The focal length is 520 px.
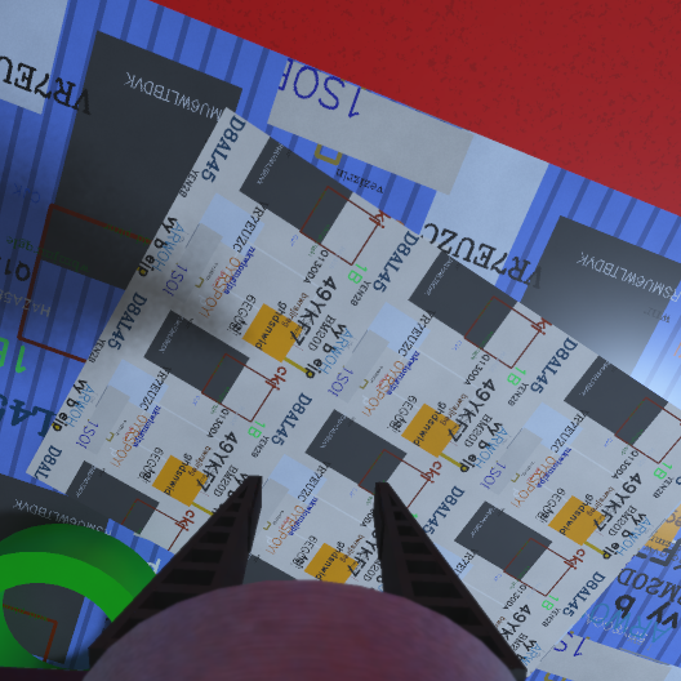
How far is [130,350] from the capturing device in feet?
0.833

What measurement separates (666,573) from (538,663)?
3.41 inches

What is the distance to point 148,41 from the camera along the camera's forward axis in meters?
0.224

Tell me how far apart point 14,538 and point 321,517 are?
0.160 m

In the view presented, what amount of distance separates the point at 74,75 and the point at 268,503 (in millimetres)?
222

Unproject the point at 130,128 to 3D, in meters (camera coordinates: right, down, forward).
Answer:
(-0.094, -0.095, 0.231)

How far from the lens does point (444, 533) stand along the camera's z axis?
0.909 feet

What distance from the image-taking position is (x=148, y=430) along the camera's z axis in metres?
0.263

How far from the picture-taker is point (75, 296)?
24.8 centimetres

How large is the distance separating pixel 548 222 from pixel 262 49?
5.89 inches

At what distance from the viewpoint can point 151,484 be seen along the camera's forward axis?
0.886 ft

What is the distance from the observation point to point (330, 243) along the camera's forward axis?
0.243m

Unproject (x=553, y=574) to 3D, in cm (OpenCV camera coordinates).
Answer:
(11.6, 12.7, 28.3)

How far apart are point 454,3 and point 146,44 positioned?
0.438 ft

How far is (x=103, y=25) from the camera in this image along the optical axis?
0.222m

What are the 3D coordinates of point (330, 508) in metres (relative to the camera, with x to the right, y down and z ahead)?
(-0.005, 0.089, 0.274)

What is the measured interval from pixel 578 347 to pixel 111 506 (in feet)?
0.828

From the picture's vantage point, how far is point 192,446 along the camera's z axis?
26.5 cm
